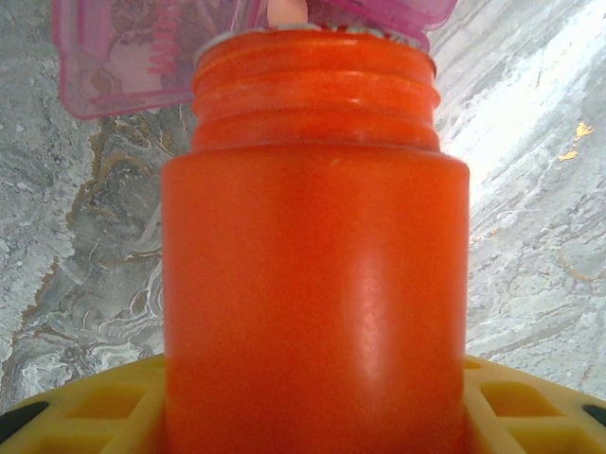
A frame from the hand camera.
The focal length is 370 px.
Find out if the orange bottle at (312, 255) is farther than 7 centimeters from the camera No
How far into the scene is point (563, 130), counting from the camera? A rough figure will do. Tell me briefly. Somewhere near 11 centimeters.
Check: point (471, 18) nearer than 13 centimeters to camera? Yes
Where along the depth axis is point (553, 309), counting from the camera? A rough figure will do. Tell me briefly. Close to 14 centimeters.
